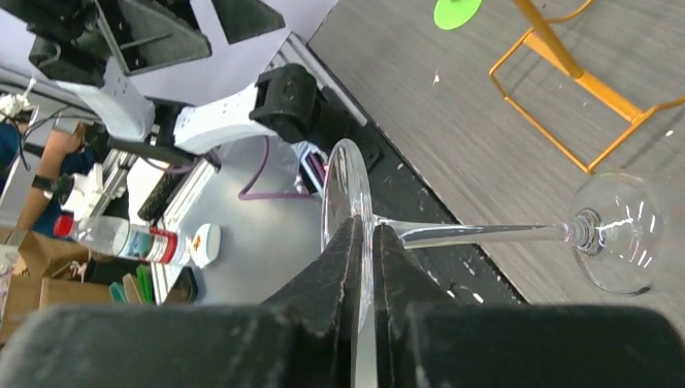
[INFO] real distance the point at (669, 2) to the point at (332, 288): 46.1 centimetres
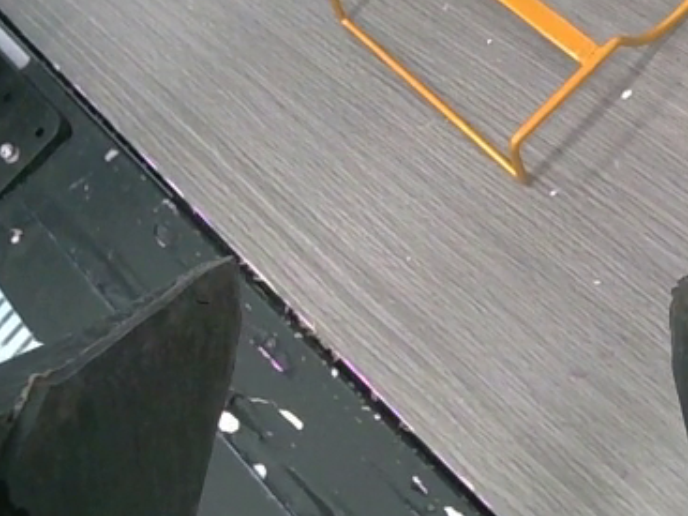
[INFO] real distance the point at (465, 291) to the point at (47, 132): 27.5 centimetres
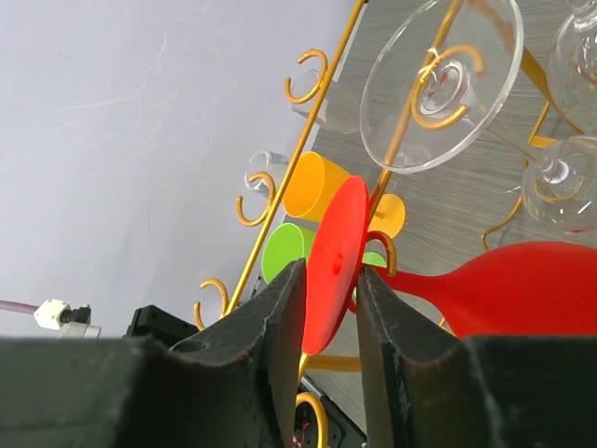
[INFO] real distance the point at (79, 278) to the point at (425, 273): 57.5 centimetres
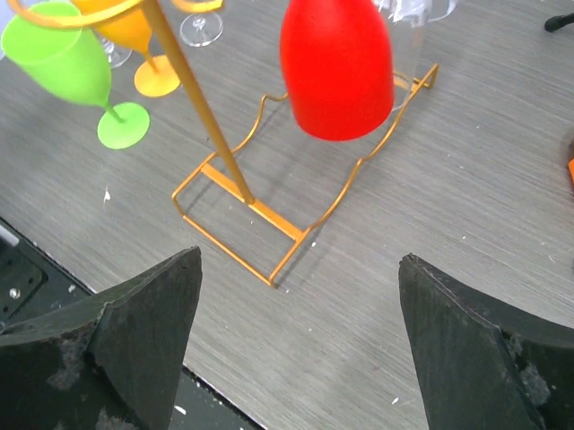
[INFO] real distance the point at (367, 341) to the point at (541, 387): 37.3 centimetres
